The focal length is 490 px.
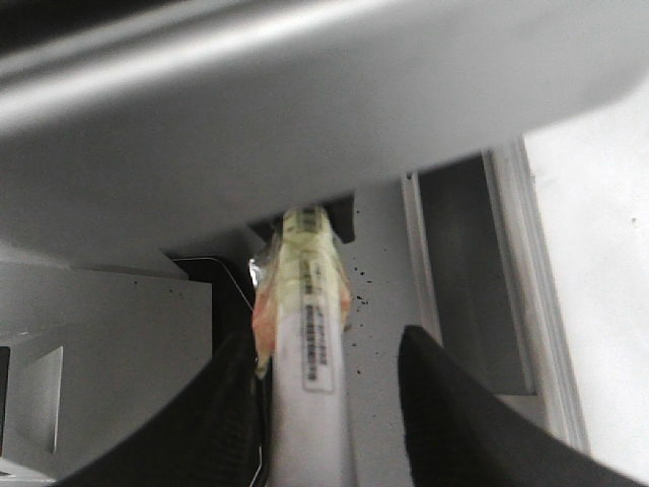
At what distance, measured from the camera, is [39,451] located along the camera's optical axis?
0.430 metres

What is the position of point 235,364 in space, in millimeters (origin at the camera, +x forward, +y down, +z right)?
(96, 25, -18)

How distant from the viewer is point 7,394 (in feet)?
1.102

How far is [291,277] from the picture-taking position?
0.391 ft

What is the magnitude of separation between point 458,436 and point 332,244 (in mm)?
71

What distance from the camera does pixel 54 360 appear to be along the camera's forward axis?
19.74 inches

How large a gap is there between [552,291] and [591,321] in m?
0.024

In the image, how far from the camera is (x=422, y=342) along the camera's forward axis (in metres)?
0.105

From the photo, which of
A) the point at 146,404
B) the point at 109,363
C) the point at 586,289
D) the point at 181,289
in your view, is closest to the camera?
the point at 586,289

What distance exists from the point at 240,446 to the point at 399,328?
102.6 centimetres

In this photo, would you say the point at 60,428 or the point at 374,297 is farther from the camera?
the point at 374,297

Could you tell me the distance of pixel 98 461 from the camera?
0.223ft

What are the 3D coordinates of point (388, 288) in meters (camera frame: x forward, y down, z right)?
(1.120, 0.126, 0.136)

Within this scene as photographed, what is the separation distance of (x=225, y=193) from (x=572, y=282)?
240 millimetres

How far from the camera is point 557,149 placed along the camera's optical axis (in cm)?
26.8

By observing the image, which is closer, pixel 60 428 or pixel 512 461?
pixel 512 461

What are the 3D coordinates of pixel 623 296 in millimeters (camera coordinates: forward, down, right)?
(233, 30, 137)

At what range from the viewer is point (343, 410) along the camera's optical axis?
93mm

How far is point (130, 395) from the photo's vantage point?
632 mm

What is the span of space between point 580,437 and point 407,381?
183 mm

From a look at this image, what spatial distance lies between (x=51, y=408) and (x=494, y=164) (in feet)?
1.536

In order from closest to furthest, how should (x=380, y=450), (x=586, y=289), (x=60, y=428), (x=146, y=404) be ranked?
(x=586, y=289) → (x=60, y=428) → (x=146, y=404) → (x=380, y=450)

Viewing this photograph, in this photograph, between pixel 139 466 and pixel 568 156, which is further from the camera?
pixel 568 156
